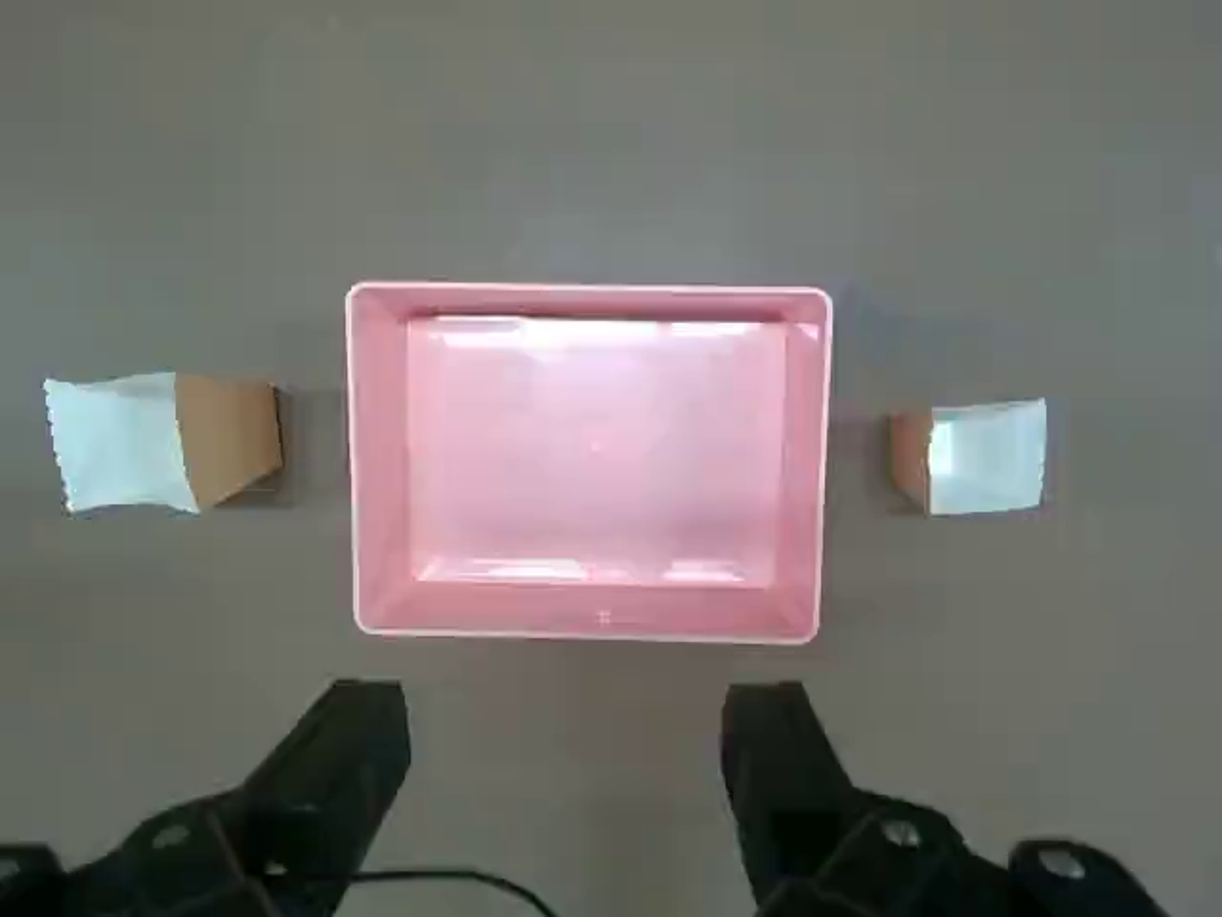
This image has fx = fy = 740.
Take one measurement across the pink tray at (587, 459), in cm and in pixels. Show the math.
Physical span ≈ 32.2 cm
Opposite edges: (352, 457), (824, 466)
Span in the image = sqrt((824 - 352)^2 + (466 - 457)^2) = 472 px
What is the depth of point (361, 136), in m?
0.57
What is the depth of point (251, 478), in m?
0.55
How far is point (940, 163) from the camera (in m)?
0.56
